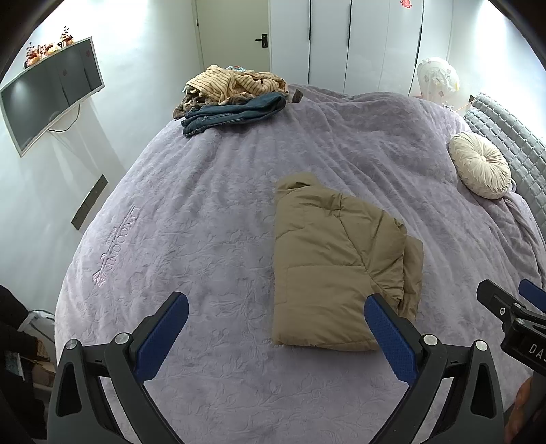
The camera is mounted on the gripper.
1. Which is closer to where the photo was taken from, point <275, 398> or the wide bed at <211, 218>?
point <275, 398>
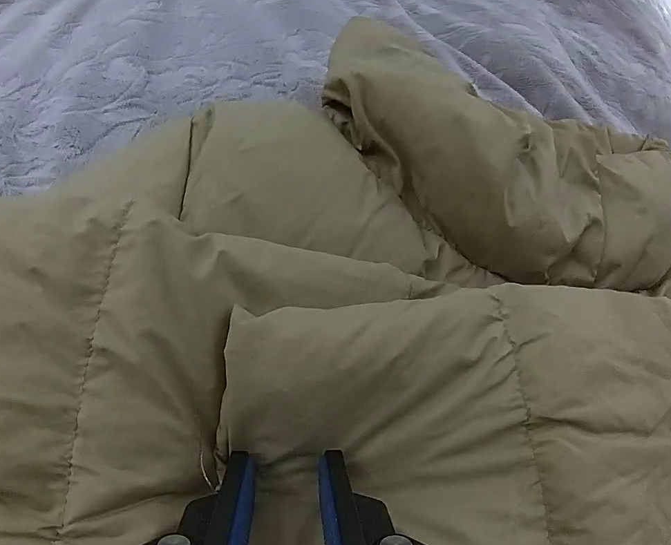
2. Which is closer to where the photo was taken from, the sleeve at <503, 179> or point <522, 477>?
point <522, 477>
